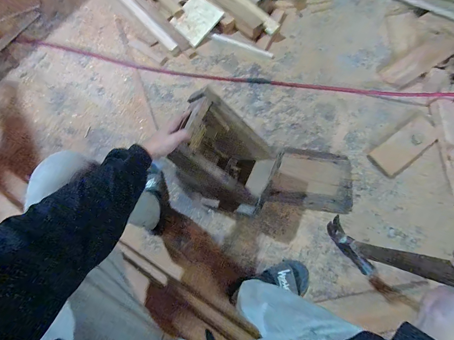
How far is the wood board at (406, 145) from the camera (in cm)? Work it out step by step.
Edge pixels: (377, 167), (432, 124)
Physical size ~ 25.2 cm
Size in pixels = sqrt((432 - 377)**2 + (167 - 124)**2) = 70 px
Focal length ~ 230 px
Depth = focal length * physical size / size in pixels = 230 * 25.2 / 70 = 82.8 cm
